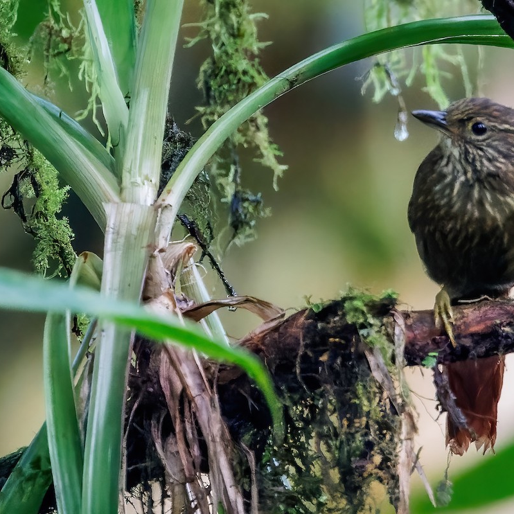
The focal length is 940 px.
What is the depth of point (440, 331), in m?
0.347
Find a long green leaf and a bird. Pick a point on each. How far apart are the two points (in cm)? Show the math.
Long green leaf: at (326, 65), depth ≈ 37.3 cm
Bird: at (478, 236), depth ≈ 42.6 cm
Offset across the image ≈ 9.5 cm
Depth offset = 42.6 - 37.3 = 5.3 cm
Total distance = √(offset across the image² + depth offset²) = √(9.5² + 5.3²) = 10.9 cm
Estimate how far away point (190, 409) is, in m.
0.321
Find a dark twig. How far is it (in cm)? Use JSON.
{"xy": [205, 250], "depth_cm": 41.8}
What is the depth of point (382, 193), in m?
0.556
